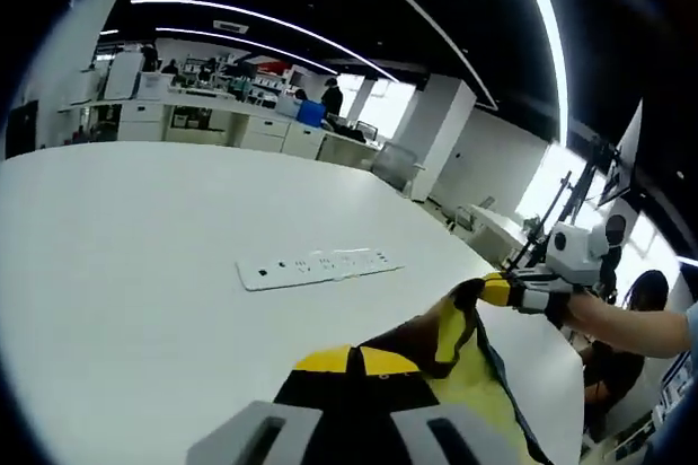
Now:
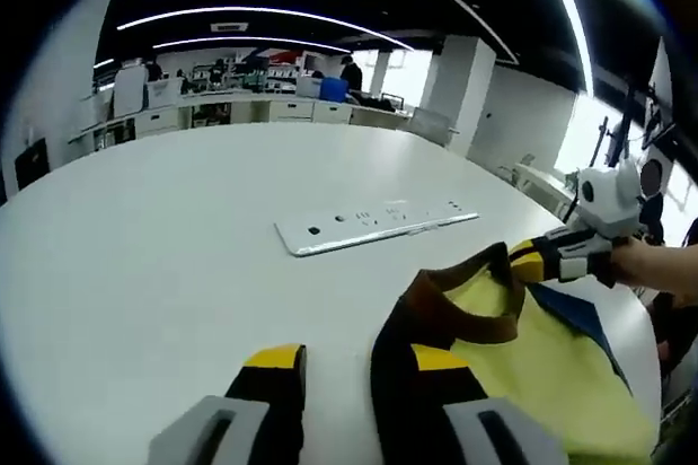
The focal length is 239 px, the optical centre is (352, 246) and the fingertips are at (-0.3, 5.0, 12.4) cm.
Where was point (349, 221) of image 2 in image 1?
[289, 267]
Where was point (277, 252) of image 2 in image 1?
[232, 285]
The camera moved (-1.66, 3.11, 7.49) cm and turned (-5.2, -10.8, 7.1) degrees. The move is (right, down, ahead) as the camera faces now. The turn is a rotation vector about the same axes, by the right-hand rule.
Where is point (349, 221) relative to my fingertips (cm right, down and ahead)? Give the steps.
Same point in image 1: (289, 267)
Lens distortion: small
With the camera's turn undone = (289, 267) rotated by (5.2, 10.8, -7.1) degrees = (337, 250)
Disparity in y = 250 − 221 = 29 px
Pixels from centre = 250 − 246 = 4 px
Depth = (focal length × move down − pixels from centre × move ahead) / disparity = (239 × 3.11 − 4 × 7.49) / 29 = (743.29 − 29.96) / 29 = 713.33 / 29 = 24.6 cm
Right of the camera = (x − centre x) × depth / focal length = (349 − 352) × 24.6 / 239 = -0.3 cm
Down from the camera = (y − centre y) × depth / focal length = (221 − 246) × 24.6 / 239 = -2.6 cm
Offset = (right, down, depth) − fingertips = (-0.3, -2.6, 24.6) − (-0.3, 5.0, 12.4) = (0.0, -7.6, 12.2) cm
Would the fingertips close on that exact spot? no
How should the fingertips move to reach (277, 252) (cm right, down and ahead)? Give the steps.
Same point in image 1: (232, 285)
Lens distortion: too large to triangulate
Depth by eye ≈ 19.7 cm
Right of the camera ≈ -6.4 cm
Down from the camera ≈ 0.5 cm
Offset = (right, down, depth) − fingertips = (-6.4, 0.5, 19.7) − (-0.3, 5.0, 12.4) = (-6.1, -4.5, 7.3) cm
Would the fingertips close on that exact spot? no
